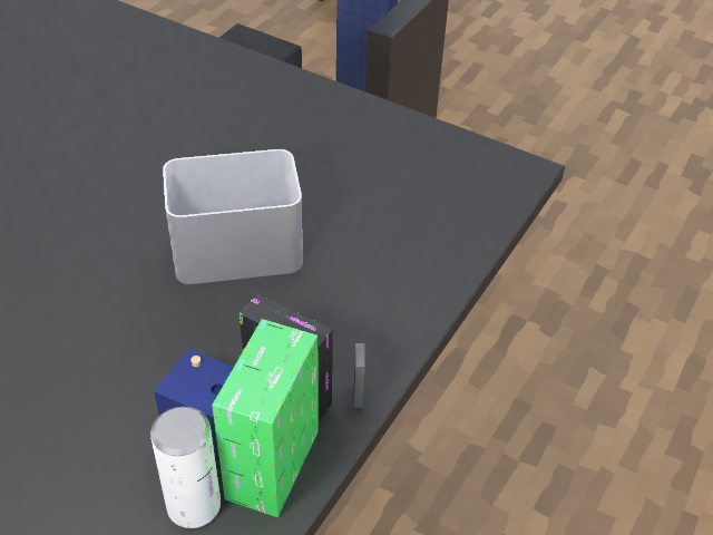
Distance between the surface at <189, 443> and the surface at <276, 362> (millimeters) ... 106
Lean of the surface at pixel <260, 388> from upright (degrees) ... 90
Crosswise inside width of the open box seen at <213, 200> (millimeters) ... 101
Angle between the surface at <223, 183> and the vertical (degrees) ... 0
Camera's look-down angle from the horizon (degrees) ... 45
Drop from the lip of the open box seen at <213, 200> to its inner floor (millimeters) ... 108
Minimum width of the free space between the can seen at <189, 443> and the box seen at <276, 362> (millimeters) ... 4
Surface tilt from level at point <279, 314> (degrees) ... 0
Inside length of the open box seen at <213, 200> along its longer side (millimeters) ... 152
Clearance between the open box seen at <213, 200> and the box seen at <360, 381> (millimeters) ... 188
